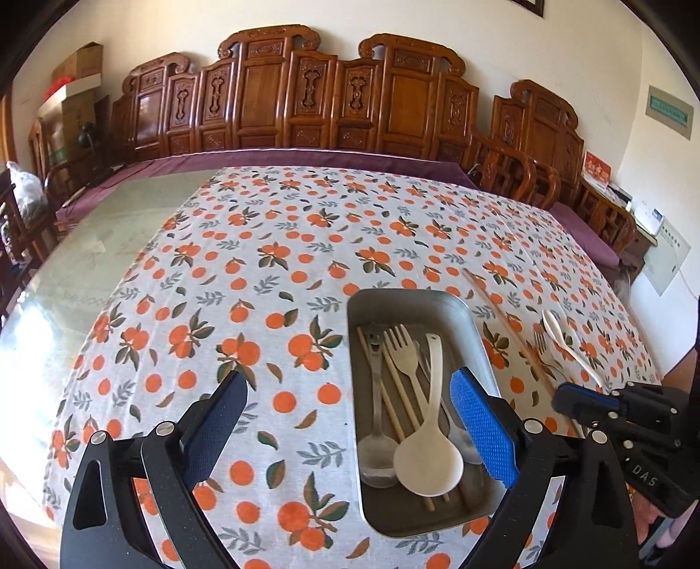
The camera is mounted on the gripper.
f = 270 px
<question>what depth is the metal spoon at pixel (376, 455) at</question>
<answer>19.4 cm.</answer>
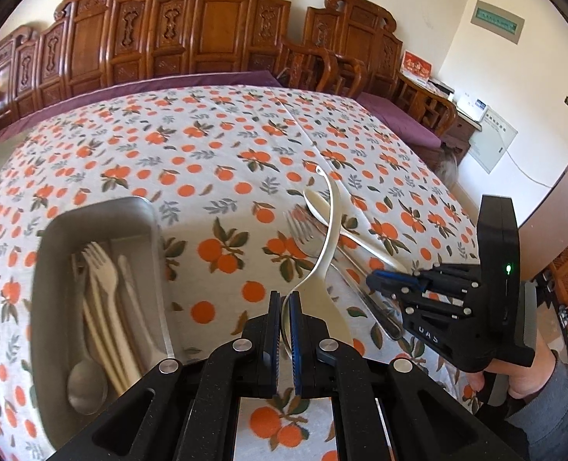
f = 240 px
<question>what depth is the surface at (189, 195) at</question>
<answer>26.5 cm.</answer>
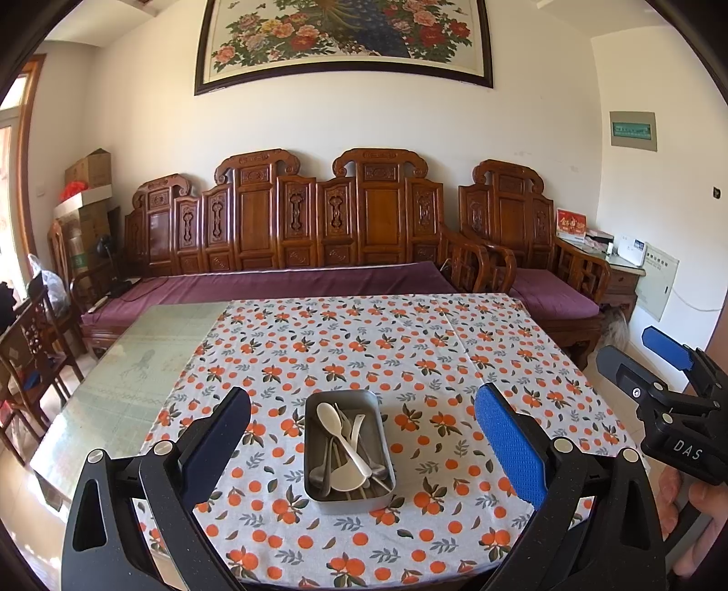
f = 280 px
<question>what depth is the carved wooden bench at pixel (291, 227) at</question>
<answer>146.4 cm.</answer>
